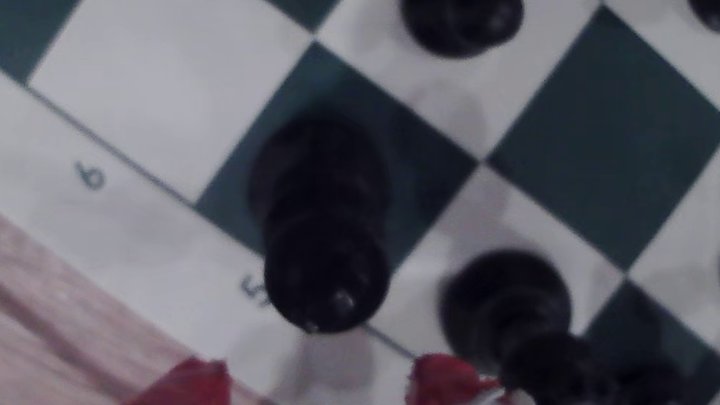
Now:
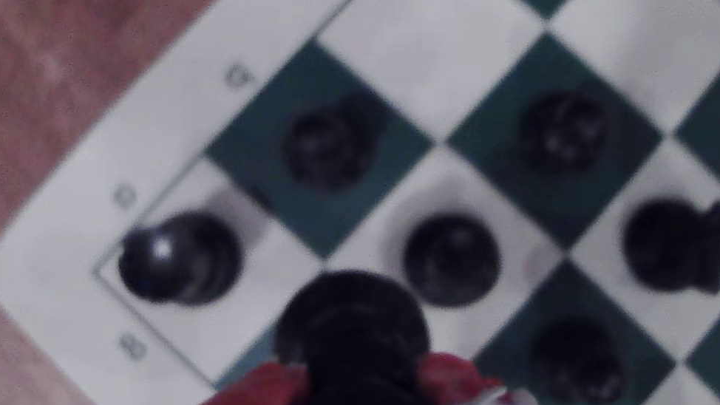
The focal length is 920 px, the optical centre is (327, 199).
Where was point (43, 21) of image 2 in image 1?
out of view
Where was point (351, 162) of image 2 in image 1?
out of view
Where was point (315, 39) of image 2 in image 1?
out of view
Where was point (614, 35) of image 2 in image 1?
out of view
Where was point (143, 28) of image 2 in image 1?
out of view
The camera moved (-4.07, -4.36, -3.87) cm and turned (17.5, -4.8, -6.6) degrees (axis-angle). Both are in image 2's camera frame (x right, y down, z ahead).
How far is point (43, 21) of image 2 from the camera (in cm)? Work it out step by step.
Same point in image 1: out of view, so can't triangulate
Depth ≈ 20.9 cm
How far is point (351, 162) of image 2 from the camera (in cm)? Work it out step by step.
Same point in image 1: out of view, so can't triangulate
Depth ≈ 19.1 cm
